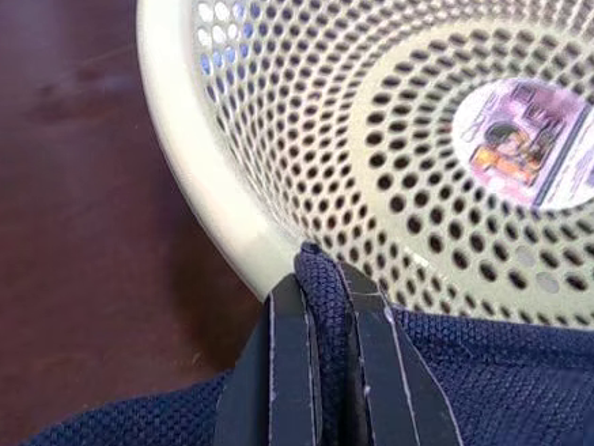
Q: What's the as-the-crow-flies distance from point column 468, row 76 to point column 396, row 254? [millimeters] A rough figure will do. Don't use digits.
A: eighty-six millimetres
Q: Estimate depth: point column 396, row 254. [millimeters] A rough figure will do. Don't use digits.
A: one hundred seventy-four millimetres
Q: what's the real distance point column 515, row 287 to point column 91, row 46
[millimeters] A rough figure will do. Don't use digits.
A: two hundred twenty-three millimetres
Q: What depth does the camera see point column 91, row 46 at? [millimeters] A rough figure will do. Don't use digits.
A: two hundred seventy-two millimetres
Q: What's the z-distance of point column 451, row 295 from the camera? [millimeters] A rough figure will do. Don't use digits.
A: one hundred sixty-eight millimetres
Q: Depth estimate for point column 515, row 287, please. [millimeters] A rough figure will do. Don't use digits.
A: one hundred seventy-two millimetres
Q: Does point column 140, row 442 lie farther from the camera than point column 468, row 76?
A: no
Q: I want to know how far point column 348, row 208 is from the camera. [millimeters] A rough figure will do. Don't use digits.
A: one hundred eighty millimetres
